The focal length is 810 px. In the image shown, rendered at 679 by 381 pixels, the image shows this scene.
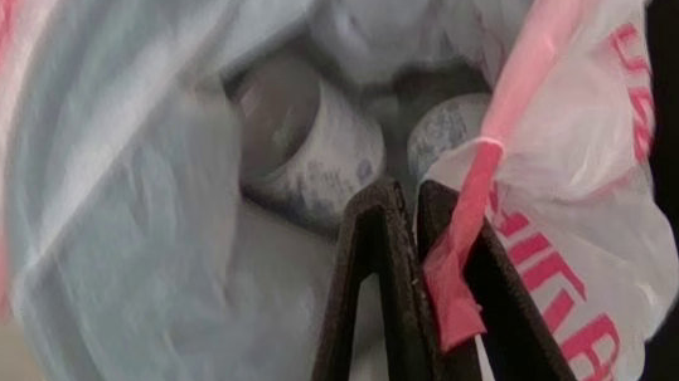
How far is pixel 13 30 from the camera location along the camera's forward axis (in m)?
0.488

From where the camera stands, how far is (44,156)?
240mm

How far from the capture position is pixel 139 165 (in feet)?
0.812

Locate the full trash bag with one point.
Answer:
[548, 160]

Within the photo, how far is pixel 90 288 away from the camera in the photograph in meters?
0.254

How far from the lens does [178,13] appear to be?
24.9 centimetres

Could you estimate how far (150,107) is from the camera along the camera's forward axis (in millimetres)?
247

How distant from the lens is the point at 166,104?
257 mm
